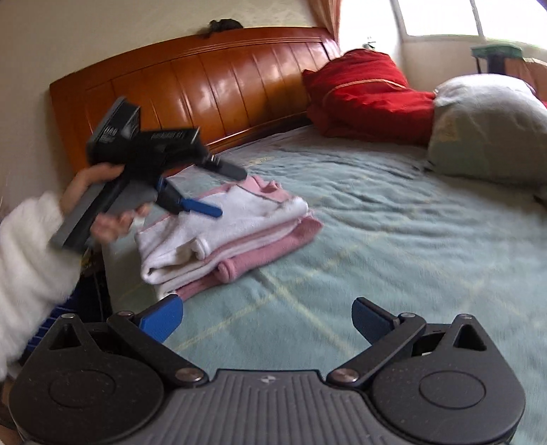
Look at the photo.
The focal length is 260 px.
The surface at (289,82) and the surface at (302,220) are 104.0 cm apart.
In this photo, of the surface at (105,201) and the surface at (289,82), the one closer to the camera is the surface at (105,201).
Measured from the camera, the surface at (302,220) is 36.8 cm away.
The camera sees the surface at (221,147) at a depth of 104.3 cm.
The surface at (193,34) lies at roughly 90.3 cm from the camera.
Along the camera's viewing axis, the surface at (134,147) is 22.3 cm out.
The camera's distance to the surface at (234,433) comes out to 3.7 cm.
